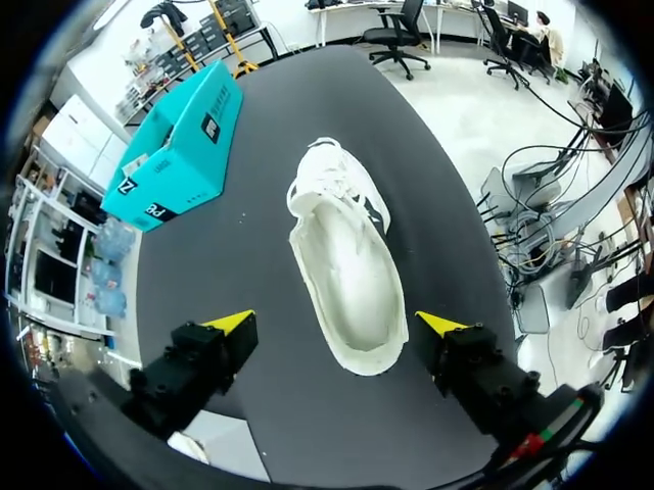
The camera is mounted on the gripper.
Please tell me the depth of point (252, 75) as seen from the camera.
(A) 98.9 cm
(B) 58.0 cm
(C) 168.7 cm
B
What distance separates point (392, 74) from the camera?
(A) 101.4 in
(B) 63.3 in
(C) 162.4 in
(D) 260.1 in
B
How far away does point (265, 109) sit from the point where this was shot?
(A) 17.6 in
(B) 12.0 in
A
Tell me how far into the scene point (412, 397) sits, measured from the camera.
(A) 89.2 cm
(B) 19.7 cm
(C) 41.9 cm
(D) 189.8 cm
B
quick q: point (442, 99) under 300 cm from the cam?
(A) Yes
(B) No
A
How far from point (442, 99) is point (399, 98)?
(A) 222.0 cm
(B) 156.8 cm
B
